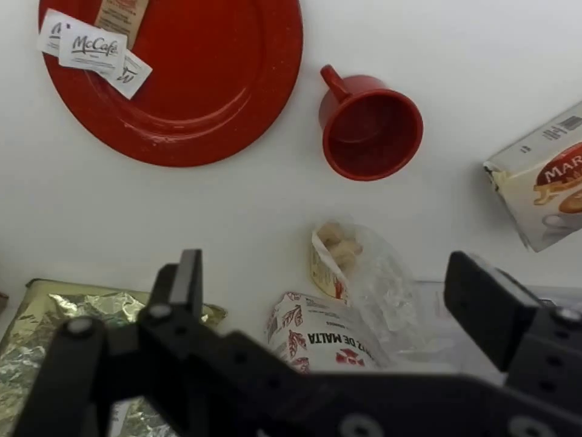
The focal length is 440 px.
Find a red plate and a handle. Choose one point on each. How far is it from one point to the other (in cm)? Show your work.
Red plate: pixel (220, 46), depth ≈ 45.2 cm
Handle: pixel (333, 81), depth ≈ 41.5 cm
Difference across the image ≈ 11.6 cm
Depth difference = 45.2 − 41.5 = 3.7 cm
Straight-line distance = √(difference across the image² + depth difference²) = √(11.6² + 3.7²) = 12.2 cm
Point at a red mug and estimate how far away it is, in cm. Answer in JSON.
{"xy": [371, 122], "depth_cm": 49.1}
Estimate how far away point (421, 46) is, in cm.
44.9
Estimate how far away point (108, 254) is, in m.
0.60
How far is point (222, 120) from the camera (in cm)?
48.7
